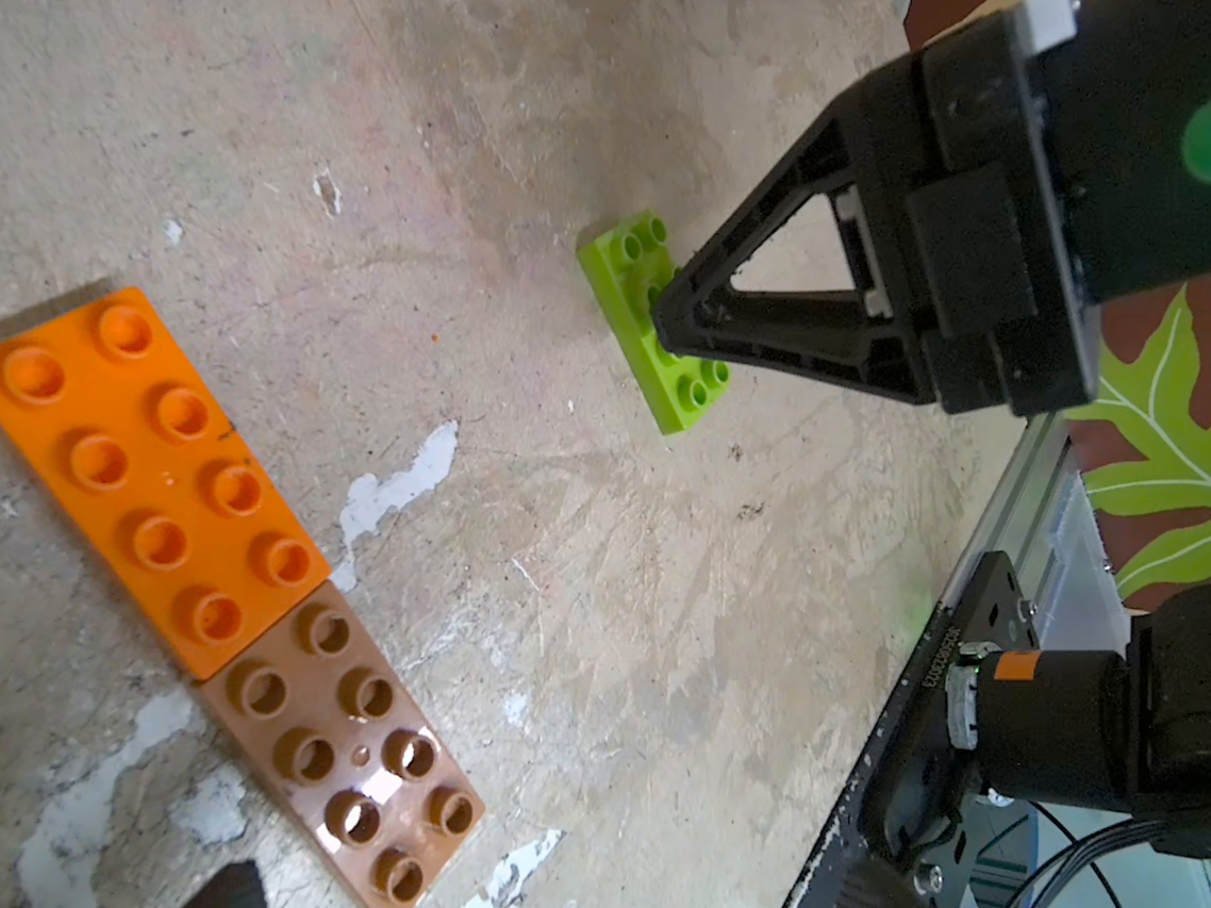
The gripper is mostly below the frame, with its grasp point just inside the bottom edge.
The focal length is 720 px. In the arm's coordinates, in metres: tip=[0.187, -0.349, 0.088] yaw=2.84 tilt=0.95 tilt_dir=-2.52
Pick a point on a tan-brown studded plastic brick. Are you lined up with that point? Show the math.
Tan-brown studded plastic brick: pixel (354, 765)
Where the gripper would land, going straight down: (356, 832)
Gap right in the image ≈ 0.001 m
Gap up in the image ≈ 0.012 m
Image right, in the arm's axes = (cos(yaw), sin(yaw)) = (cos(2.84), sin(2.84)) = (-0.955, 0.297)
Image up, in the arm's axes = (-sin(yaw), cos(yaw)) = (-0.297, -0.955)
Move = gap right × image right + gap up × image up = 0.001 × (-0.955, 0.297) + 0.012 × (-0.297, -0.955) = (-0.005, -0.011) m
Goal = tip + move = (0.187, -0.349) + (-0.005, -0.011) = (0.182, -0.360) m
Length of the move = √((-0.005)² + (-0.011)²) = 0.012 m
Lined up (within 0.02 m)? 0.012 < 0.02, so yes
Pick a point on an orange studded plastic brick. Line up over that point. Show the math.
Orange studded plastic brick: pixel (150, 475)
Where the gripper would land, going straight down: (356, 832)
Gap right in the image ≈ -0.043 m
Gap up in the image ≈ 0.062 m
Image right, in the arm's axes = (cos(yaw), sin(yaw)) = (cos(2.84), sin(2.84)) = (-0.955, 0.297)
Image up, in the arm's axes = (-sin(yaw), cos(yaw)) = (-0.297, -0.955)
Move = gap right × image right + gap up × image up = -0.043 × (-0.955, 0.297) + 0.062 × (-0.297, -0.955) = (0.023, -0.072) m
Goal = tip + move = (0.187, -0.349) + (0.023, -0.072) = (0.210, -0.421) m
Length of the move = √(0.023² + (-0.072)²) = 0.076 m
Lined up already (within 0.02 m)? 0.076 ≥ 0.02, so no
